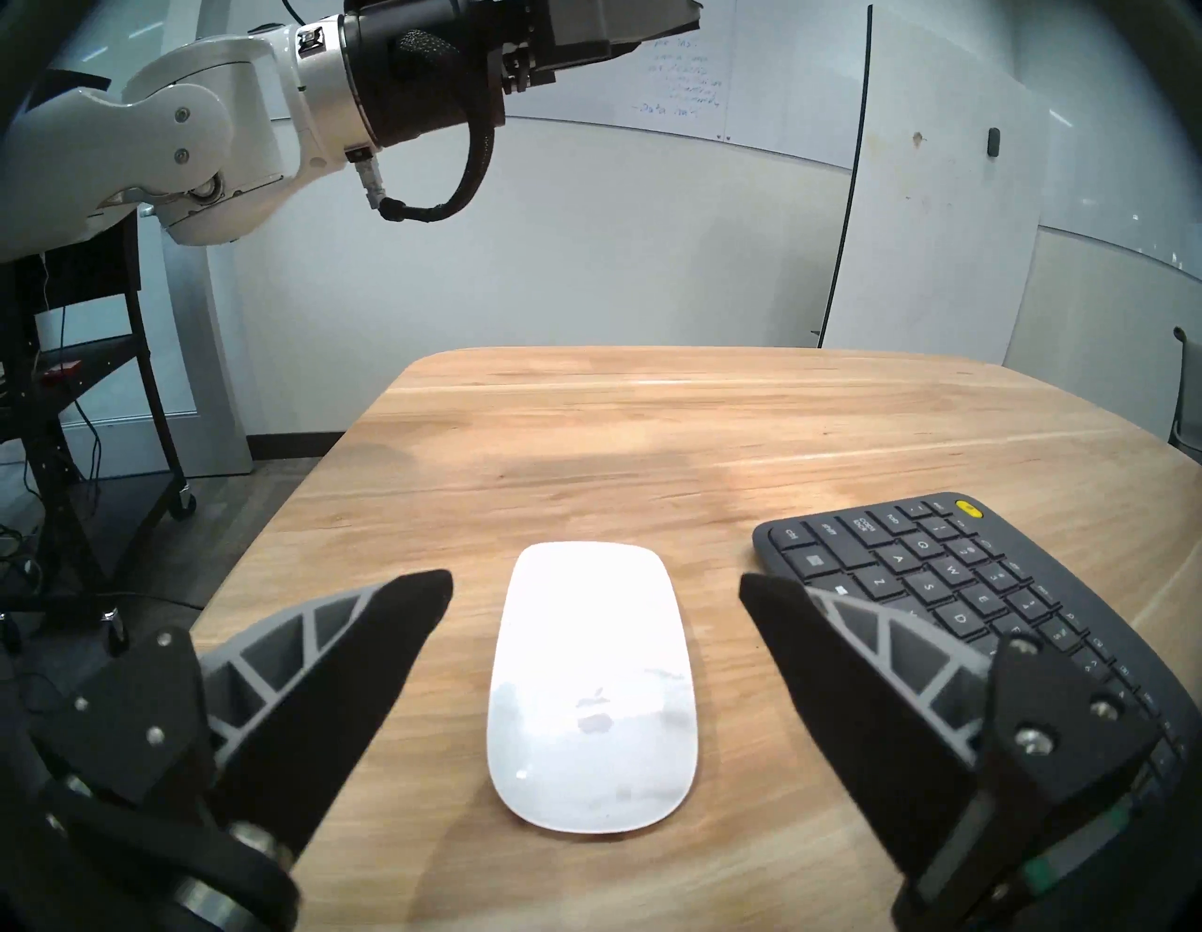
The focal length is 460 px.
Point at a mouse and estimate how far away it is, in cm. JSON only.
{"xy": [594, 690], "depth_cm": 12.6}
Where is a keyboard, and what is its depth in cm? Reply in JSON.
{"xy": [963, 586], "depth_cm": 16.3}
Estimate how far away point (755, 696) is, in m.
0.14
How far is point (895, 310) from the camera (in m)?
1.78
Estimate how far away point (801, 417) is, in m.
0.37
